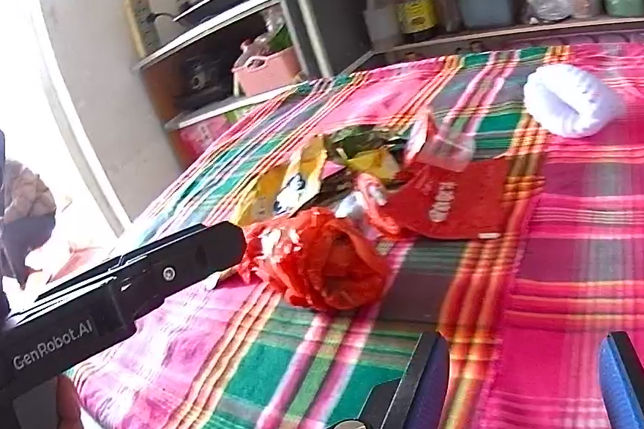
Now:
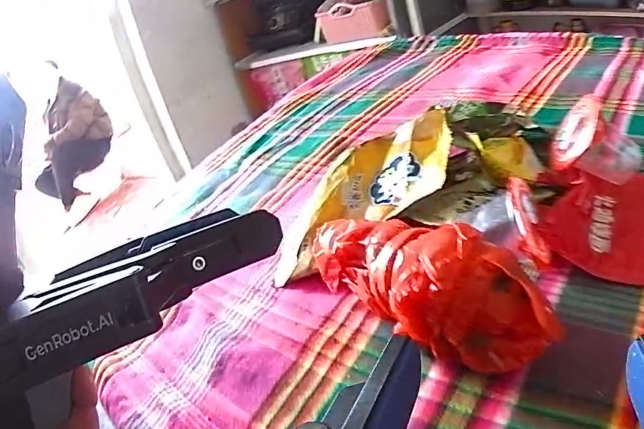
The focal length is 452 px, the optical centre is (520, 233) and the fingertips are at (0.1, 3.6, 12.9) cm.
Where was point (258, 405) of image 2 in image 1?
[197, 370]
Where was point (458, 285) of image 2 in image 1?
[312, 244]
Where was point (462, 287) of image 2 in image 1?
[315, 245]
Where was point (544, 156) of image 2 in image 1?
[401, 159]
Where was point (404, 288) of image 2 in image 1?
[279, 254]
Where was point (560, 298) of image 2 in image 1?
[406, 257]
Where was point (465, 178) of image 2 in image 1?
[346, 187]
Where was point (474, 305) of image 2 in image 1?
[324, 257]
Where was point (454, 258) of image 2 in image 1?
[310, 227]
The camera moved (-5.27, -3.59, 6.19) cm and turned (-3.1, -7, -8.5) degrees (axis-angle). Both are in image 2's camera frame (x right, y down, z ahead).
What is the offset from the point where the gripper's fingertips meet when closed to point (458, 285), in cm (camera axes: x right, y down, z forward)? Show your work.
In image 1: (312, 244)
Lens distortion: large, but it has little effect on this depth
Without the rotation = (312, 244) rotated by (3.1, 7, 8.5) degrees = (378, 194)
Disparity in y = 194 - 285 = -91 px
Pixels from centre = 194 - 233 = -39 px
Depth = (focal length * move down - pixels from centre * move ahead) / disparity = (452 * (-3.59) - (-39) * 6.19) / (-91) = (-1622.68 - (-241.41)) / (-91) = -1381.27 / (-91) = 15.2 cm
Right of the camera = (x - centre x) * depth / focal length = (458 - 520) * 15.2 / 452 = -2.1 cm
Down from the camera = (y - centre y) * depth / focal length = (285 - 233) * 15.2 / 452 = 1.7 cm
Offset = (right, down, depth) - fingertips = (-2.1, 1.7, 15.2) - (0.1, 3.6, 12.9) = (-2.2, -1.9, 2.3) cm
Between the fingers? no
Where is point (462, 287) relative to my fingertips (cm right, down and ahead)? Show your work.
In image 1: (315, 245)
Lens distortion: large, but it has little effect on this depth
Without the rotation = (315, 245) rotated by (3.1, 7, 8.5) degrees = (380, 195)
Disparity in y = 195 - 287 = -92 px
Pixels from centre = 195 - 233 = -38 px
Depth = (focal length * move down - pixels from centre * move ahead) / disparity = (452 * (-3.59) - (-38) * 6.19) / (-92) = (-1622.68 - (-235.22)) / (-92) = -1387.46 / (-92) = 15.1 cm
Right of the camera = (x - centre x) * depth / focal length = (462 - 520) * 15.1 / 452 = -1.9 cm
Down from the camera = (y - centre y) * depth / focal length = (287 - 233) * 15.1 / 452 = 1.8 cm
Offset = (right, down, depth) - fingertips = (-1.9, 1.8, 15.1) - (0.1, 3.6, 12.9) = (-2.0, -1.8, 2.2) cm
Between the fingers? no
